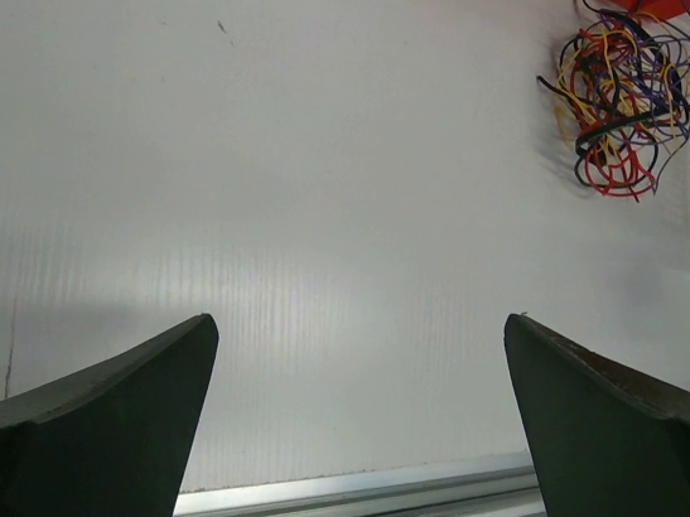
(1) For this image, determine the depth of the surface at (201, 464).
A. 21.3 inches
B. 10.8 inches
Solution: B.
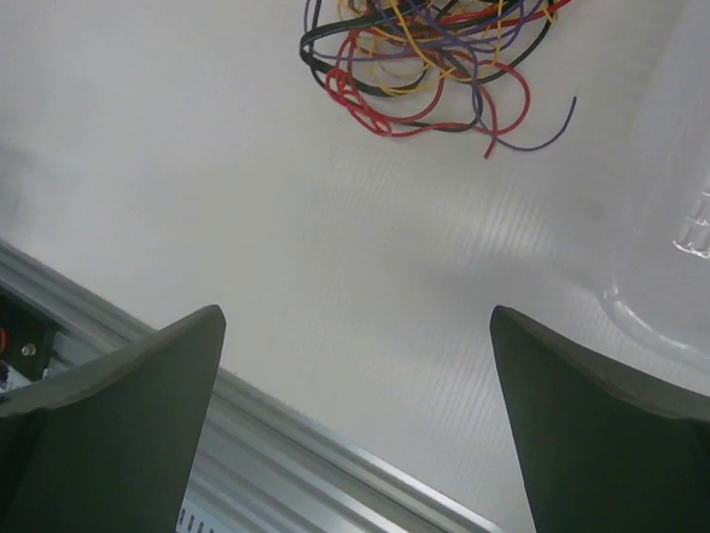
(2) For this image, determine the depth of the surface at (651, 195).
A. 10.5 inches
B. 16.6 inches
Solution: A.
